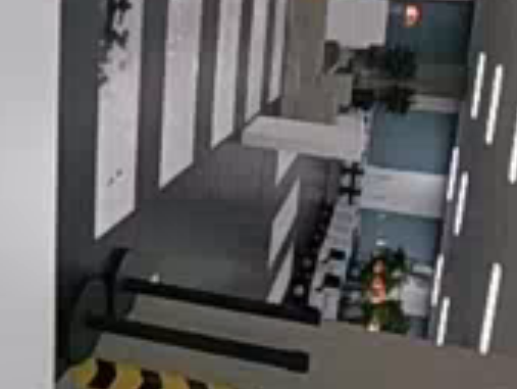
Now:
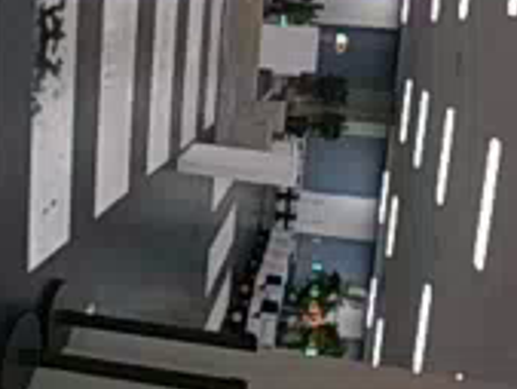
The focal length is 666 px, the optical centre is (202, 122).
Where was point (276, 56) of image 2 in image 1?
[344, 28]
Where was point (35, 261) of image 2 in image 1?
[101, 230]
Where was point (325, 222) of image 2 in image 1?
[391, 197]
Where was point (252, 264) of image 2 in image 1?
[315, 239]
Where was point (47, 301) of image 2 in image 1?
[113, 269]
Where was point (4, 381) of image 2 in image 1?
[71, 344]
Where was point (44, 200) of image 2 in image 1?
[110, 170]
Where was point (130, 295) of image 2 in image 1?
[193, 265]
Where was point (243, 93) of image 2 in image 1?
[308, 66]
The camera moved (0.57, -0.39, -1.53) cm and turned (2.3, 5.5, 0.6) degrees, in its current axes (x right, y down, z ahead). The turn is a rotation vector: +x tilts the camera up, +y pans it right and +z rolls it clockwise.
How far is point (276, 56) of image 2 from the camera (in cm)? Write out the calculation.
Same point in image 1: (344, 28)
Lens distortion: small
With the camera's turn undone = (344, 28) rotated by (-2.3, -5.5, -0.6) degrees = (277, 55)
Parallax in x = 277 - 276 = 1 px, too small to triangulate
Estimated depth: about 883.8 cm
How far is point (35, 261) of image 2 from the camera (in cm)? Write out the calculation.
Same point in image 1: (101, 230)
Lens distortion: small
With the camera's turn undone = (101, 230) rotated by (-2.3, -5.5, -0.6) degrees = (35, 261)
Parallax in x = 35 - 35 = 0 px, too small to triangulate
Estimated depth: about 264.3 cm
